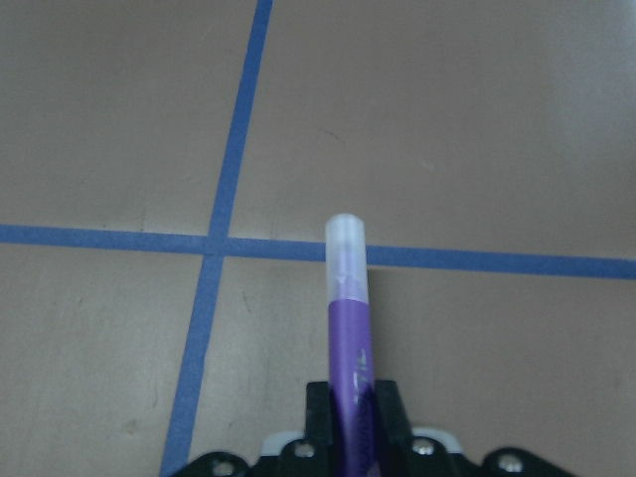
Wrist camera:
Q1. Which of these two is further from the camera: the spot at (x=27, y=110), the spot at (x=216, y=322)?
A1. spot at (x=27, y=110)

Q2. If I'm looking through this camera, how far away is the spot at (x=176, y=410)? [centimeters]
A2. 18.8

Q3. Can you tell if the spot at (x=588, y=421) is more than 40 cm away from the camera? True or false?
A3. false

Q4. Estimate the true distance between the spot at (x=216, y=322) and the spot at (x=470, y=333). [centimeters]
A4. 11.0

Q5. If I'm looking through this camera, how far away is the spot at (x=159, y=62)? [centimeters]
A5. 27.7

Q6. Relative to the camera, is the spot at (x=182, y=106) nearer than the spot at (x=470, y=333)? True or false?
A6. false

